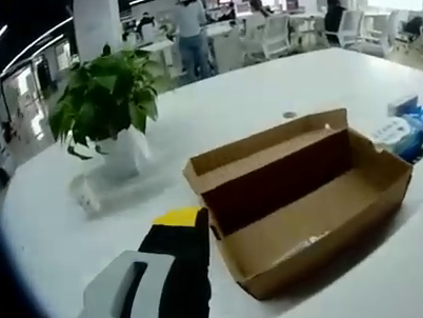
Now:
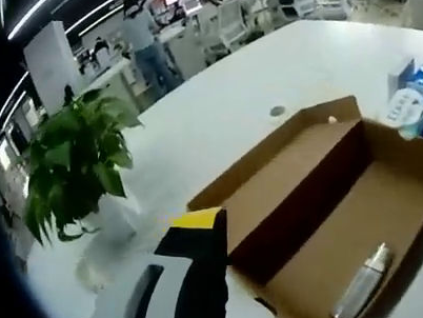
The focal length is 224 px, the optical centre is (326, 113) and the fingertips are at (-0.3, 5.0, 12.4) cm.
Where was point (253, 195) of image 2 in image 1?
[241, 169]
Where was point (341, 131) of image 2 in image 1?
[325, 133]
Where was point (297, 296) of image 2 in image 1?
[246, 250]
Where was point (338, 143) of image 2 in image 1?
[318, 141]
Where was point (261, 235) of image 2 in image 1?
[232, 195]
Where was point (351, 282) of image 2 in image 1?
[292, 249]
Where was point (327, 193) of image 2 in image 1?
[302, 178]
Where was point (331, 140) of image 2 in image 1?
[314, 139]
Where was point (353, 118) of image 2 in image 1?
[341, 127]
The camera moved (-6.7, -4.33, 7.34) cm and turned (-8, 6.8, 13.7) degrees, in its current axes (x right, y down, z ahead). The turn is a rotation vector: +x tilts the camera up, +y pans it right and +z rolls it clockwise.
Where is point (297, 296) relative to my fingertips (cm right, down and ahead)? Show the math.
Same point in image 1: (246, 250)
Lens distortion: too large to triangulate
Depth ≈ 21.9 cm
Right of the camera ≈ -3.8 cm
Down from the camera ≈ 24.1 cm
From the fingertips = (right, down, depth) − fingertips = (-3.8, 24.1, 21.9) − (-0.3, 5.0, 12.4) = (-3.5, 19.1, 9.5) cm
Would closing now pinch that exact spot? no
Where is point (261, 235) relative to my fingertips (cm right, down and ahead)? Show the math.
Same point in image 1: (232, 195)
Lens distortion: too large to triangulate
Depth ≈ 23.2 cm
Right of the camera ≈ -7.8 cm
Down from the camera ≈ 14.7 cm
From the fingertips = (right, down, depth) − fingertips = (-7.8, 14.7, 23.2) − (-0.3, 5.0, 12.4) = (-7.5, 9.7, 10.8) cm
Would closing now pinch that exact spot? no
